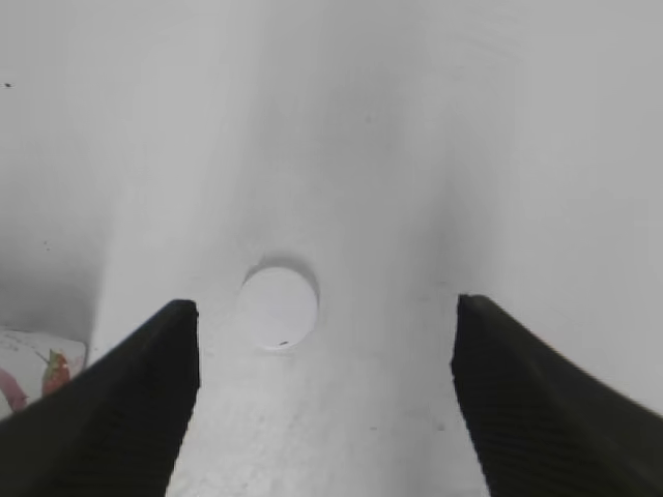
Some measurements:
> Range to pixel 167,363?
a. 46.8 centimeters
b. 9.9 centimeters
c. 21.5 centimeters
b. 9.9 centimeters
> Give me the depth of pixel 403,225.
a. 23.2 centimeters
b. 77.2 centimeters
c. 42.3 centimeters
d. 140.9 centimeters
a. 23.2 centimeters
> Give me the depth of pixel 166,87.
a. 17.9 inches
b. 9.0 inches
b. 9.0 inches
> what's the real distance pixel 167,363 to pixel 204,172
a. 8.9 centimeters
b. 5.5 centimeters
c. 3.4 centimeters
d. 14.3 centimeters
d. 14.3 centimeters
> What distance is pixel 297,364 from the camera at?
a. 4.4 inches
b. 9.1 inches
b. 9.1 inches
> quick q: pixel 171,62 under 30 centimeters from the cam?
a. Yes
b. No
a. Yes
